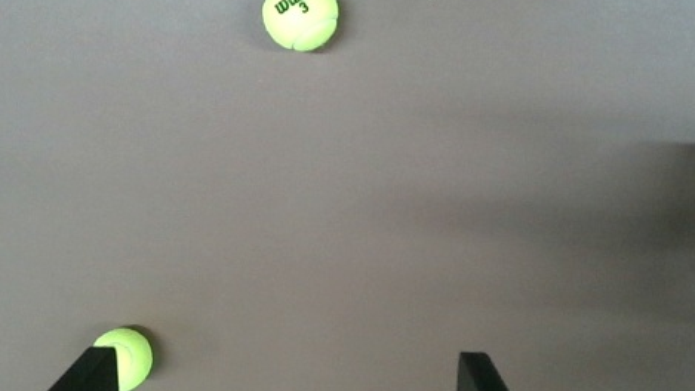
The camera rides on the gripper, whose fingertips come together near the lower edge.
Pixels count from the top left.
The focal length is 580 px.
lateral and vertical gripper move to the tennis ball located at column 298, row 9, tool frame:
left by 1.3 centimeters, up by 17.0 centimeters
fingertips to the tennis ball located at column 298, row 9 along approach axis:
35.4 centimeters
